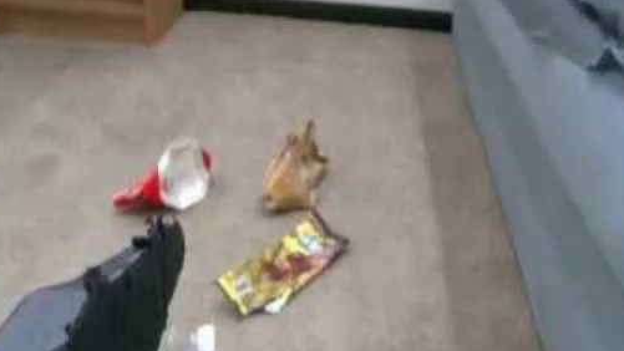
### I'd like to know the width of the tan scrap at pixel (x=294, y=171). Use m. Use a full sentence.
The tan scrap at pixel (x=294, y=171) is roughly 0.091 m across.

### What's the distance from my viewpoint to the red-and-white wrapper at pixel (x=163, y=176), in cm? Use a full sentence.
Measured from the camera, the red-and-white wrapper at pixel (x=163, y=176) is 94.1 cm away.

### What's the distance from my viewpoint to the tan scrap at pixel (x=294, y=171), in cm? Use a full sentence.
Measured from the camera, the tan scrap at pixel (x=294, y=171) is 101.9 cm away.

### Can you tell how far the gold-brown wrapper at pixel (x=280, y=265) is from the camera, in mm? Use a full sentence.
The gold-brown wrapper at pixel (x=280, y=265) sits 852 mm from the camera.

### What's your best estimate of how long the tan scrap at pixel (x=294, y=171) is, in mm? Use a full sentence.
The longest visible dimension of the tan scrap at pixel (x=294, y=171) is 161 mm.

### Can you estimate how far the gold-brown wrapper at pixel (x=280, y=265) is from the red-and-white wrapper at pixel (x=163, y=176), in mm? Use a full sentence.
The vector from the red-and-white wrapper at pixel (x=163, y=176) to the gold-brown wrapper at pixel (x=280, y=265) has a length of 240 mm.

